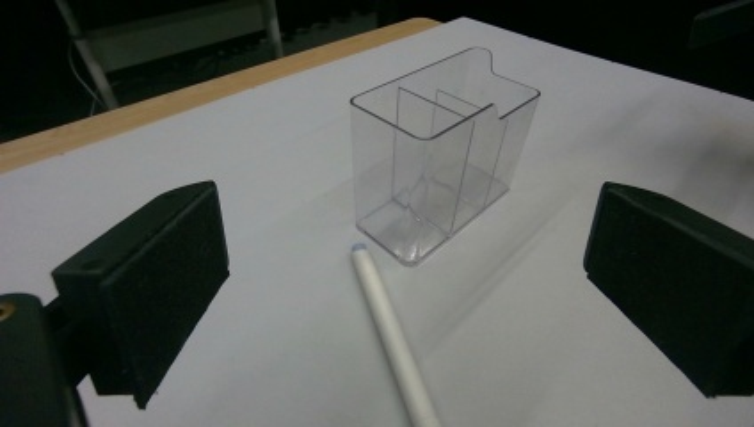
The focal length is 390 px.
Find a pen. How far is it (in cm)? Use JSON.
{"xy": [392, 337], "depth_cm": 21.8}
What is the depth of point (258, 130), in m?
0.40
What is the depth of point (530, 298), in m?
0.25
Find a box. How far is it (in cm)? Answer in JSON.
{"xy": [445, 152], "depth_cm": 21.4}
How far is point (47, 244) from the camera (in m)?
0.29
